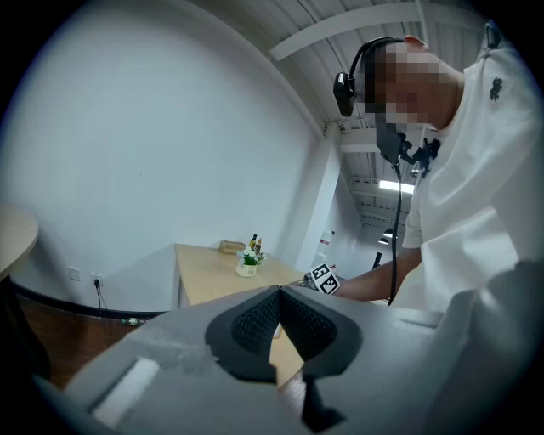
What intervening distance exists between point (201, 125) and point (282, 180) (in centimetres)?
96.3

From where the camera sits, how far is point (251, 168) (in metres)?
1.118

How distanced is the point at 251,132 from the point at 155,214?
3.314 feet

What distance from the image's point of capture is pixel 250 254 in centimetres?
69.2

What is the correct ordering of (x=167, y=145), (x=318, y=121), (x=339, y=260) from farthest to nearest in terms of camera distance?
1. (x=339, y=260)
2. (x=318, y=121)
3. (x=167, y=145)

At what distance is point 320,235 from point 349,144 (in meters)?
1.520

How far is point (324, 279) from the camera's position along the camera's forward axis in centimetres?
34.8

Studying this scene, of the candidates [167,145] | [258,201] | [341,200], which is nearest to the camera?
[167,145]

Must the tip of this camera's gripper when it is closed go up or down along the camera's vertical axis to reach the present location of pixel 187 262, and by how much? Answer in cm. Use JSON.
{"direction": "down", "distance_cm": 19.5}

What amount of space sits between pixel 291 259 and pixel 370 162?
253.8 centimetres

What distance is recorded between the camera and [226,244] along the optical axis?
101.2 cm

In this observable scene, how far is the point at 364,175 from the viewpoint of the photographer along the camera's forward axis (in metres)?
2.743

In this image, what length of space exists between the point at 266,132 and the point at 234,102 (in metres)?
0.413

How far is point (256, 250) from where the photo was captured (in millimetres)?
1226

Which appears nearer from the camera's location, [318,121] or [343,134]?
[318,121]

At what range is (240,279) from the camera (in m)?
0.682

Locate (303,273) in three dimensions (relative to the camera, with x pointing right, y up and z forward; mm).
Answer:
(277, -526, 1165)

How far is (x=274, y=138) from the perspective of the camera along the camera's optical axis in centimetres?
120.8

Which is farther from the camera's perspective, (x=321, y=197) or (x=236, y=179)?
(x=321, y=197)

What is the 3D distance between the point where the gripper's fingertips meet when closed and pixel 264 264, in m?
1.029

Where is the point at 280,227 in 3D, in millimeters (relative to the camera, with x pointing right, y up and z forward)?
(62, -108, 1574)

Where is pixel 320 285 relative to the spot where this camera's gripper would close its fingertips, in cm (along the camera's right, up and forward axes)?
(12.5, -14.7, 23.5)

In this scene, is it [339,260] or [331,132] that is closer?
[331,132]

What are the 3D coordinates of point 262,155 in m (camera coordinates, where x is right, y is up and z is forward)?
(-0.124, 0.606, 1.164)

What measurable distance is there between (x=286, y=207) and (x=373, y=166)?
2.352 m

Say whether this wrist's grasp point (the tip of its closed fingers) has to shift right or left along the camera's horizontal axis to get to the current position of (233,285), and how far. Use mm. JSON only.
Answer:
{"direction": "left", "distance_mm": 218}

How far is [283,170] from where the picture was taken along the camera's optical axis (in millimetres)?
1398
